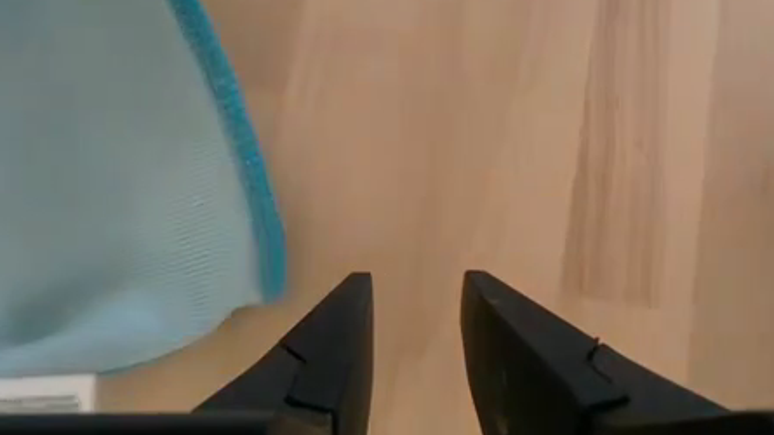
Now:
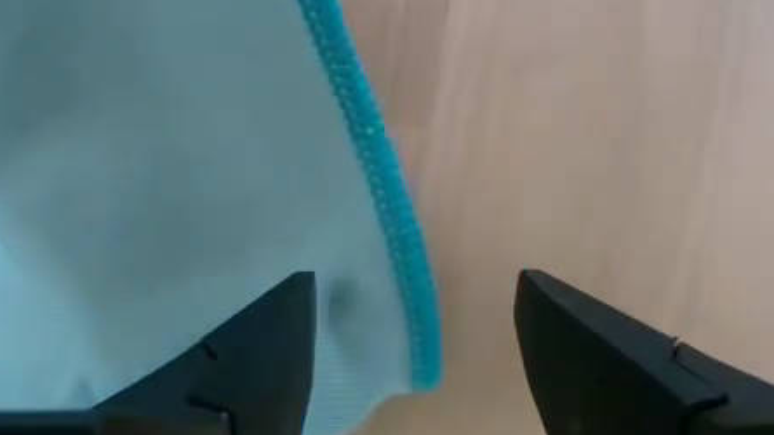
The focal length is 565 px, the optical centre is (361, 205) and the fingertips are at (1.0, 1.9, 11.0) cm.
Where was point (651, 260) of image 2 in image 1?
[461, 213]
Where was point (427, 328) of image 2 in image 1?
[277, 259]
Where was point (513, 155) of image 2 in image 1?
[354, 124]
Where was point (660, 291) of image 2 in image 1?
[467, 238]
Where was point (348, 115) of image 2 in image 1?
[214, 92]
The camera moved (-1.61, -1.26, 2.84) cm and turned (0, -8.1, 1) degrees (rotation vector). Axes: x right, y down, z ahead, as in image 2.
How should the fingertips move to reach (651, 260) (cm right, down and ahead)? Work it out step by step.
Same point in image 1: (461, 213)
Lens distortion: small
With the camera's turn undone = (461, 213) rotated by (0, 8.1, -1) degrees = (546, 211)
Shift in x = 546 - 651 = -105 px
Pixels from centre = 546 - 361 = 185 px
Depth = (focal length * move right - pixels from centre * move ahead) / shift = (565 * (-1.61) - 185 * 2.84) / (-105) = (-909.65 - 525.4) / (-105) = -1435.05 / (-105) = 13.7 cm
Right of the camera = (x - centre x) * depth / focal length = (651 - 361) * 13.7 / 565 = 7.0 cm
Down from the camera = (y - centre y) * depth / focal length = (260 - 205) * 13.7 / 565 = 1.3 cm
Offset = (right, down, depth) - fingertips = (7.0, 1.3, 13.7) - (1.0, 1.9, 11.0) = (6.0, -0.6, 2.7) cm
Between the fingers? no
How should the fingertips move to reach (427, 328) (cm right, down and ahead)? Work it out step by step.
Same point in image 1: (277, 259)
Lens distortion: small
With the camera's turn undone = (277, 259) rotated by (0, 8.1, -1) degrees = (358, 259)
Shift in x = 358 - 427 = -69 px
Pixels from centre = 358 - 361 = -3 px
Depth = (focal length * move right - pixels from centre * move ahead) / shift = (565 * (-1.61) - (-3) * 2.84) / (-69) = (-909.65 - (-8.52)) / (-69) = -901.13 / (-69) = 13.1 cm
Right of the camera = (x - centre x) * depth / focal length = (427 - 361) * 13.1 / 565 = 1.5 cm
Down from the camera = (y - centre y) * depth / focal length = (328 - 205) * 13.1 / 565 = 2.9 cm
Offset = (right, down, depth) - fingertips = (1.5, 2.9, 13.1) - (1.0, 1.9, 11.0) = (0.5, 1.0, 2.1) cm
Between the fingers? no
